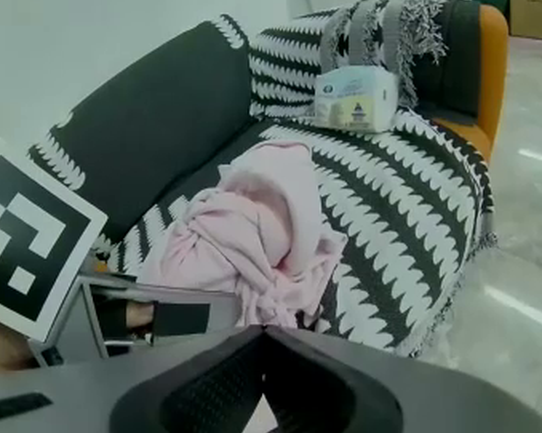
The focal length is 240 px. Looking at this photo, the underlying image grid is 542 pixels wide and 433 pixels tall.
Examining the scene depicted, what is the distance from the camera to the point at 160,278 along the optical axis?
0.514 feet

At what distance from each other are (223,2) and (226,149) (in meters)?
0.428

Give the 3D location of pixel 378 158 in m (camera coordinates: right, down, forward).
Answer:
(0.146, -0.078, 0.309)

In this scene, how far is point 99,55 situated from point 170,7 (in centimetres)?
21.0

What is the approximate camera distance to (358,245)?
25.4 centimetres

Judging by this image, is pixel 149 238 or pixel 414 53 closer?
pixel 414 53

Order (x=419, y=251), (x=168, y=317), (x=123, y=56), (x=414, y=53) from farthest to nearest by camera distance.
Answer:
1. (x=123, y=56)
2. (x=414, y=53)
3. (x=419, y=251)
4. (x=168, y=317)

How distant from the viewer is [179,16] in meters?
0.480

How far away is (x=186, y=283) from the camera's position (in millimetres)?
159

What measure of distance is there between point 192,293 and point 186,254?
0.109 ft

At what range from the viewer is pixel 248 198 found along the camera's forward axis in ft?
0.621

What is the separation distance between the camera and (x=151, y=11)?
1.428 feet

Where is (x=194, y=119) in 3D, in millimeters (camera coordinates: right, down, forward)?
(-179, -227, 527)

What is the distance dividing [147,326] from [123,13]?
0.652 meters

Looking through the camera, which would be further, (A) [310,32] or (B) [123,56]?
(B) [123,56]

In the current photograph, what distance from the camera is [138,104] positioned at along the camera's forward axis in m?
0.459

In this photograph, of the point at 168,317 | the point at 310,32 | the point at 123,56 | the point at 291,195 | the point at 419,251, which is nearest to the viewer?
the point at 168,317

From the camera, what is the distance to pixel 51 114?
0.397 m

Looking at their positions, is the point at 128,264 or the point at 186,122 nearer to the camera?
the point at 128,264

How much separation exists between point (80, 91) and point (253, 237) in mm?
558

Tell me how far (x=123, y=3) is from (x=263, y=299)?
674 millimetres

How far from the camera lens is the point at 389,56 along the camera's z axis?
31.7 cm

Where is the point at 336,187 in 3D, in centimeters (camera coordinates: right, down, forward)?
(8.5, -3.7, 30.7)
